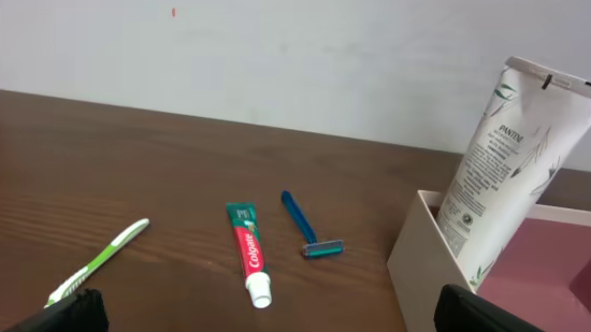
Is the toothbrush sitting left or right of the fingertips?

Left.

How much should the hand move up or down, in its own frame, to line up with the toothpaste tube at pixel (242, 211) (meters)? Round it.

Down 0.13 m.

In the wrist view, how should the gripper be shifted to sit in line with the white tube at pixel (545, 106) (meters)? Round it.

Right 0.17 m and up 0.02 m.

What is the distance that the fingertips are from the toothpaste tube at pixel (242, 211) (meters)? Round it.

0.29 m.

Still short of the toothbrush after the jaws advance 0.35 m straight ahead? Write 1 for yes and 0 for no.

0

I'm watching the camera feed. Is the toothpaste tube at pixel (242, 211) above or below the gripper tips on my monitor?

Above.

